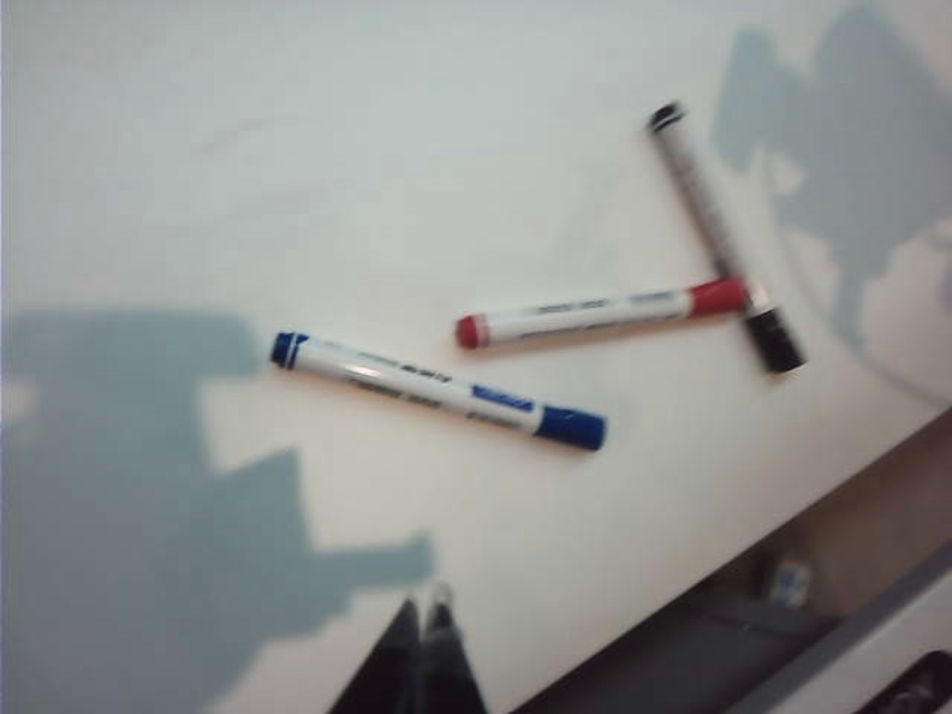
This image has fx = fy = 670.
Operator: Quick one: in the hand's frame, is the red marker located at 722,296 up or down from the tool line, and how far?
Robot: The gripper's vertical error to the red marker located at 722,296, expressed in its own frame, is 53 mm down.
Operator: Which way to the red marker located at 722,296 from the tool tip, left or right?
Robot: right
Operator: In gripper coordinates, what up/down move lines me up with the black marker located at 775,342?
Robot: In the gripper frame, the vertical correction needed to align with the black marker located at 775,342 is 76 mm down.
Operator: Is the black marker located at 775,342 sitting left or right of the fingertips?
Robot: It's right for the black marker located at 775,342.
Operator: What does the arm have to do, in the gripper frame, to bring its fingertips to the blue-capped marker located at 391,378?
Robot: Shift 31 mm left, 58 mm down and 167 mm forward.
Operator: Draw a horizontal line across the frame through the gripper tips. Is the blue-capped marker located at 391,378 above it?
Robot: Yes.
